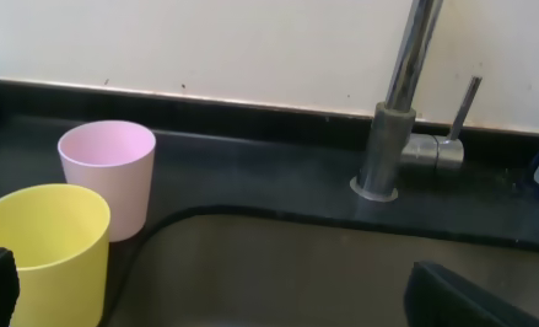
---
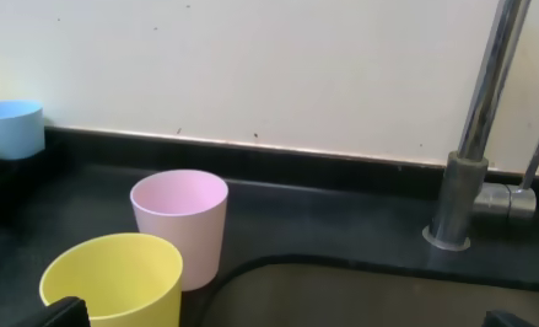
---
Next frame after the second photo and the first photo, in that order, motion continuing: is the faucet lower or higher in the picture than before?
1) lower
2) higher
2

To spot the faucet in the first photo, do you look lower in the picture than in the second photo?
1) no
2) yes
1

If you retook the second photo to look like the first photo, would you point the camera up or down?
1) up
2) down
2

